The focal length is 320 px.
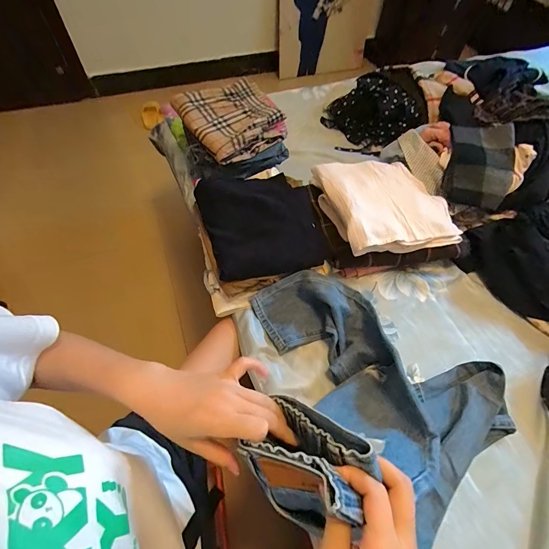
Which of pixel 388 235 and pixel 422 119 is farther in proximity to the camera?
pixel 422 119

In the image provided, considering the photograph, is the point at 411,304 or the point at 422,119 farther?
the point at 422,119

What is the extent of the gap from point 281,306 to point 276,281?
0.189 ft

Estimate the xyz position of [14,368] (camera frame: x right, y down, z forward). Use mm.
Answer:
(-263, 95, 327)

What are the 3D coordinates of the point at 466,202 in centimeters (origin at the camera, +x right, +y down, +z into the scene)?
(48.9, -18.4, 82.4)

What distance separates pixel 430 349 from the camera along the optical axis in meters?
0.68

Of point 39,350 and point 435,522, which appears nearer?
point 39,350

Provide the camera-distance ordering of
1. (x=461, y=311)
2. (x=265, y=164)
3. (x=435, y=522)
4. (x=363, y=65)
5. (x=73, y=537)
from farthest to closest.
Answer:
(x=363, y=65), (x=265, y=164), (x=461, y=311), (x=435, y=522), (x=73, y=537)

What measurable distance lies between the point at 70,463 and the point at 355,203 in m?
0.64

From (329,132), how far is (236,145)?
1.380 feet

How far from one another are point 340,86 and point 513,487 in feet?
3.63

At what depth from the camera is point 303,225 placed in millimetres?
722

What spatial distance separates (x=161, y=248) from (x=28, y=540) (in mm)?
923

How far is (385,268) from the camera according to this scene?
0.77 metres

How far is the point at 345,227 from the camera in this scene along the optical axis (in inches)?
28.72

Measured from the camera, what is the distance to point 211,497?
1.764ft

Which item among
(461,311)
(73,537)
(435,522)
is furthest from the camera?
(461,311)

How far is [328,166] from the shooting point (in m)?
0.82

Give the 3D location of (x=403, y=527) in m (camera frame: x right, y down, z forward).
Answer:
(0.089, 0.174, 0.222)

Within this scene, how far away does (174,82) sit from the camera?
2.02m

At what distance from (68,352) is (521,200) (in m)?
1.00

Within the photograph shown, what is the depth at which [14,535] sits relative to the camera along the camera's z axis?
19.1 cm

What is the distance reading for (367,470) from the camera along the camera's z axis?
0.24 metres
